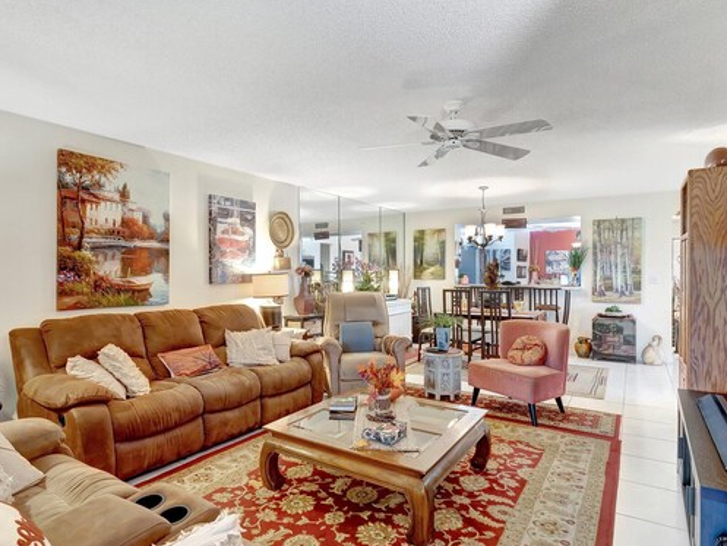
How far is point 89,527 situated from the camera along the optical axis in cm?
125

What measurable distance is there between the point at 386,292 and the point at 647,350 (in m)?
4.03

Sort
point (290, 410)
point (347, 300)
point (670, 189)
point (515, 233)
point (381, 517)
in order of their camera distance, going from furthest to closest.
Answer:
point (515, 233) → point (670, 189) → point (347, 300) → point (290, 410) → point (381, 517)

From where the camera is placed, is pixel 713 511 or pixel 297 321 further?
pixel 297 321

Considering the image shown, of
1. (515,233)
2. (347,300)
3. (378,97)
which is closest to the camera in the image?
(378,97)

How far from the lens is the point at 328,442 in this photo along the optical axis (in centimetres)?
242

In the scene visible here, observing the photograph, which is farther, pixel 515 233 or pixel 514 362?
pixel 515 233

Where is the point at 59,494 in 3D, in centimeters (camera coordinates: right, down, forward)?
(-121, 88, 173)

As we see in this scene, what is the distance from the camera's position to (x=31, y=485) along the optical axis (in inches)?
68.5

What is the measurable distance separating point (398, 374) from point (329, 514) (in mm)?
890

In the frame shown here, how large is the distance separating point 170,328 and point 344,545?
2.50 meters

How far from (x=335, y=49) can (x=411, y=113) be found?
108 centimetres

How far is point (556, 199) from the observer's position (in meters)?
6.97

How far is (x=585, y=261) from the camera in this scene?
6.82m

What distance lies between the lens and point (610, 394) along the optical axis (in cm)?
473

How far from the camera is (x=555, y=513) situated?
2.40 metres

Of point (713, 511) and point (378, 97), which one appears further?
point (378, 97)

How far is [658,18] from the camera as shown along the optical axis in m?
2.10

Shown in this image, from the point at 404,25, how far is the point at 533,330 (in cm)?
298

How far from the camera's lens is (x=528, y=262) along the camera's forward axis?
7369 mm

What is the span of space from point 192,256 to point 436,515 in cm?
347

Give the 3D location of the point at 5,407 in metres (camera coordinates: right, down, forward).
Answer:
(-2.69, 1.01, 3.26)

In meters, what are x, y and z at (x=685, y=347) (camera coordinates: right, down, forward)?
(1.96, 0.46, 2.70)
